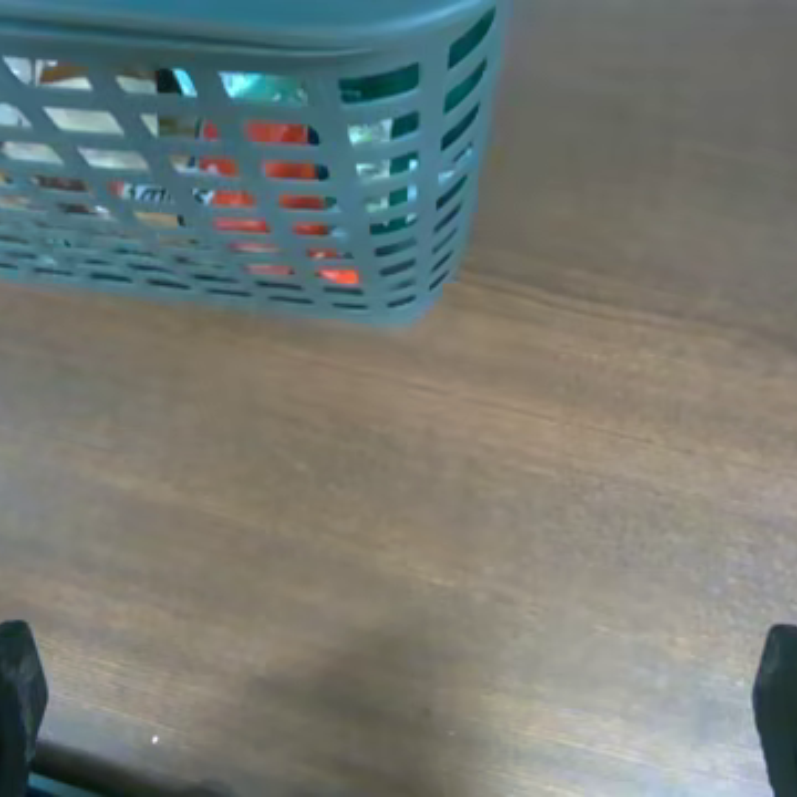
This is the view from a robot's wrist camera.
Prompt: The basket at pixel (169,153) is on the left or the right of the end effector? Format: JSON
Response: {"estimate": "left"}

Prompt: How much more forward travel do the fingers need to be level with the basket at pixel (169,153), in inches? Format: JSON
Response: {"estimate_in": 8.1}

